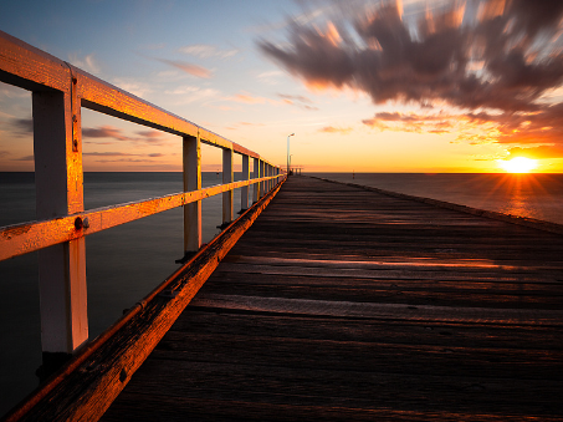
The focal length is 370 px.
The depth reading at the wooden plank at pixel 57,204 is 125 cm.
